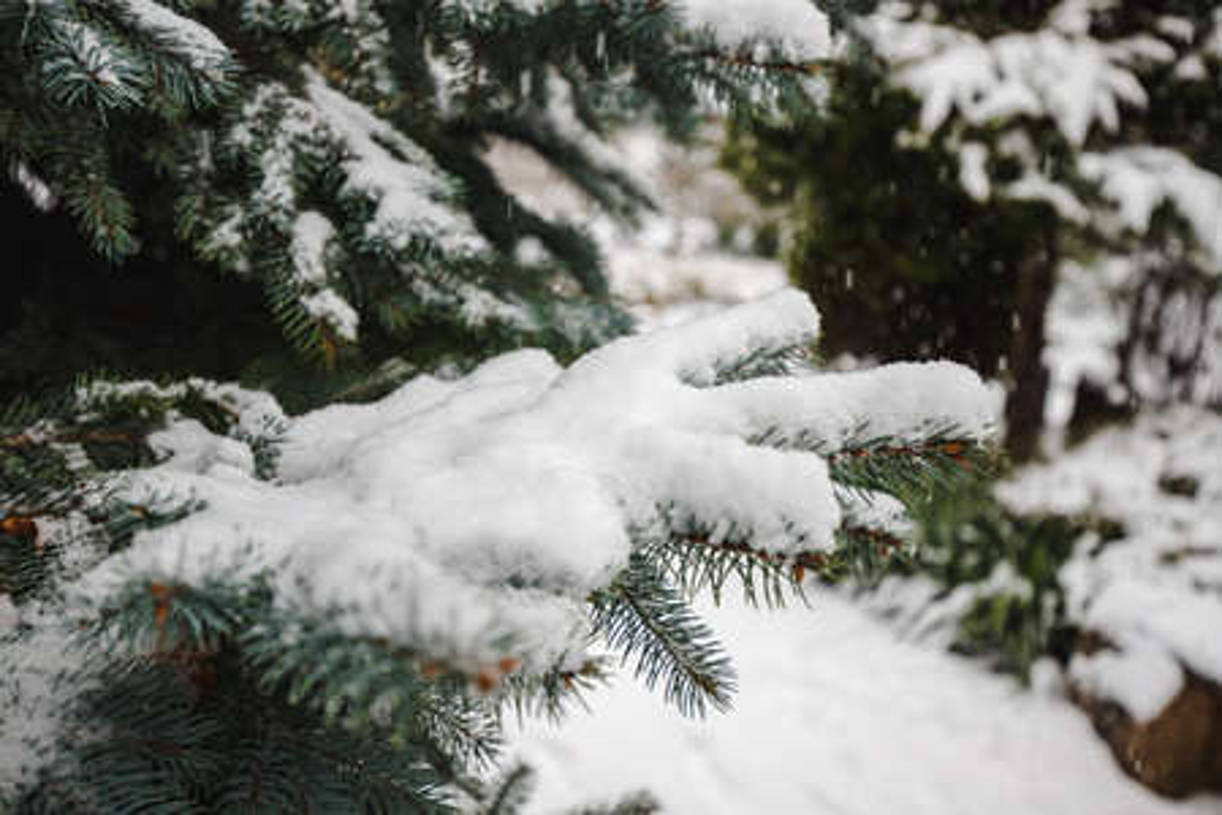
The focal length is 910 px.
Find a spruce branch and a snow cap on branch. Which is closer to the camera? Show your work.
Spruce branch: pixel (663, 639), depth ≈ 51.6 cm
Snow cap on branch: pixel (536, 487), depth ≈ 44.5 cm
Comparison: 44.5 < 51.6
Answer: snow cap on branch
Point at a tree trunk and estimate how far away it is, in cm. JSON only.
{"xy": [1030, 349], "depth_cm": 198.0}
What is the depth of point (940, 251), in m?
1.89
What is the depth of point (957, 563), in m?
2.08
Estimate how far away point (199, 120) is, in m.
0.75
